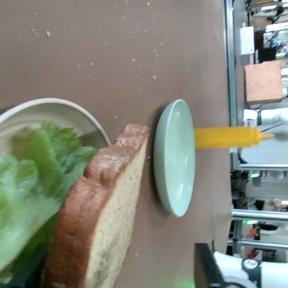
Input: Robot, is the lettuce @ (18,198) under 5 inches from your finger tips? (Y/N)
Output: Y
